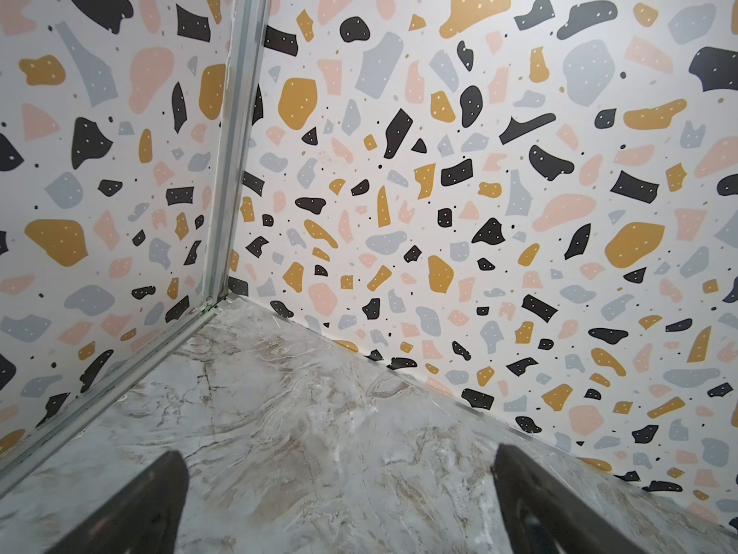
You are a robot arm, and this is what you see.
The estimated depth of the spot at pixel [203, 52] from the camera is 37.3 centimetres.
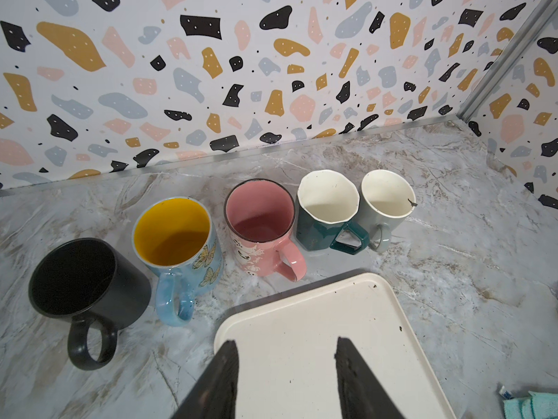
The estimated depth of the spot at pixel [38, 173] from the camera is 42.6 centimetres.
